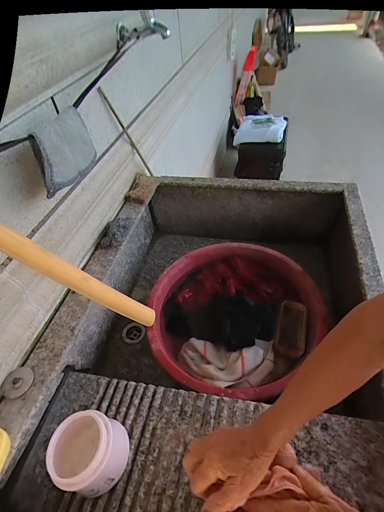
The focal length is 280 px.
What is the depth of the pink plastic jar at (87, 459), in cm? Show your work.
Endpoints: (87, 410), (87, 497)
True size ≈ 13.2 cm
Size in pixels = 497 - 410 = 87 px
Depth = focal length · true size / size in pixels = 280 · 13.2 / 87 = 42.5 cm
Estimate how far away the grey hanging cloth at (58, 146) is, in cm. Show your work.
Endpoints: (72, 106), (49, 198)
True size ≈ 14.5 cm
Size in pixels = √((72 - 49)² + (198 - 106)²) = 95 px
Depth = focal length · true size / size in pixels = 280 · 14.5 / 95 = 42.7 cm
